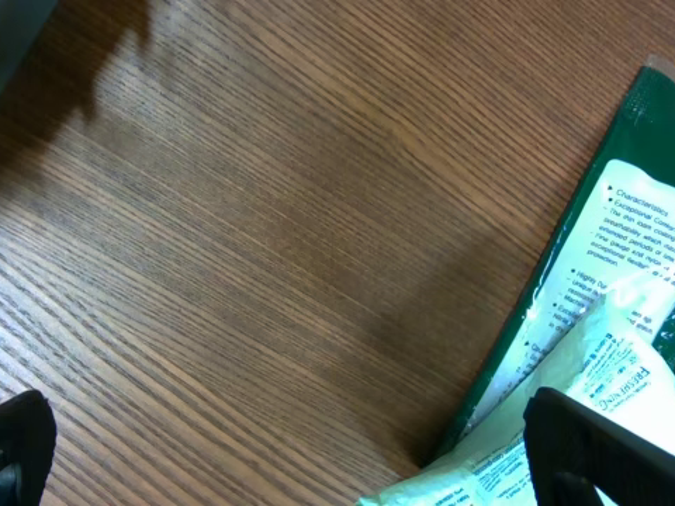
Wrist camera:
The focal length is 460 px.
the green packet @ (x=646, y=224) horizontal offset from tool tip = Right by 138 mm.
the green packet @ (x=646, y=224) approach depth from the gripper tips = 92 mm.
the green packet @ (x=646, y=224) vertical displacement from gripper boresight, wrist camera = Up by 5 mm.
